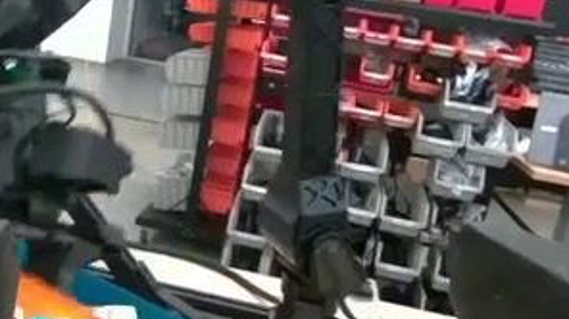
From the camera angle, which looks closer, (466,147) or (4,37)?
(4,37)

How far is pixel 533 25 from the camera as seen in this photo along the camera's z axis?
6.537ft

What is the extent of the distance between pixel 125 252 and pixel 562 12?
4289 mm

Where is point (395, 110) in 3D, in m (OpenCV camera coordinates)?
(0.352, -0.164, 2.120)

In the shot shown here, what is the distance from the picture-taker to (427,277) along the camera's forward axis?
2.261 meters

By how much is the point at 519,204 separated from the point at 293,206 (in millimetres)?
3390

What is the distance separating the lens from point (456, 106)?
2.028 m

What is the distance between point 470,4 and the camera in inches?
79.10

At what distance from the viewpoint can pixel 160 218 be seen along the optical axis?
2.645m

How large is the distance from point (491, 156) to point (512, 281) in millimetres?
2056

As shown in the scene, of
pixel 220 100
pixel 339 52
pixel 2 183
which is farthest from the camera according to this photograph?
pixel 220 100

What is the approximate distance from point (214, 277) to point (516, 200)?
328.5cm

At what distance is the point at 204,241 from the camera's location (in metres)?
2.492

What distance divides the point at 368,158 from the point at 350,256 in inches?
64.05

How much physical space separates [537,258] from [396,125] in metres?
2.041

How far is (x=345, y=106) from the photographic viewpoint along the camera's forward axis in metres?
2.098

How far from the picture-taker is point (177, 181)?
276.2cm

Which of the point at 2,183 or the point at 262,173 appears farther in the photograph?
the point at 262,173

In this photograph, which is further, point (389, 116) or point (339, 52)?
point (389, 116)

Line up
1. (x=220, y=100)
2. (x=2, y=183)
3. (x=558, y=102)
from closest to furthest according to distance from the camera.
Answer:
(x=2, y=183) → (x=558, y=102) → (x=220, y=100)

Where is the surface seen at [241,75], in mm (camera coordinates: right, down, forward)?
(-175, -328, 2415)

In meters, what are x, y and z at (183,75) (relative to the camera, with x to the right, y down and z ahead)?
(-0.442, -0.364, 2.644)

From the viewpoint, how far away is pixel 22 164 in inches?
14.37
